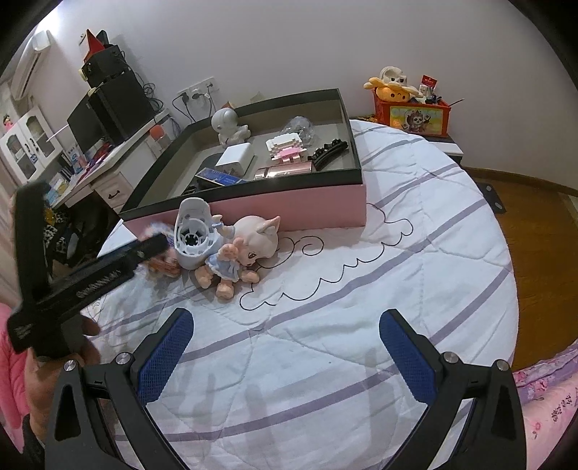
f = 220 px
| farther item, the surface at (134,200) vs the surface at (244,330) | the surface at (134,200) |
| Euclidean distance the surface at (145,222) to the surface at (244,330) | 17.4 cm |
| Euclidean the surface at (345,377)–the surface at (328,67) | 114.6 cm |
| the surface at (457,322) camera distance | 11.5 cm |
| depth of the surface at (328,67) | 77.5 cm |
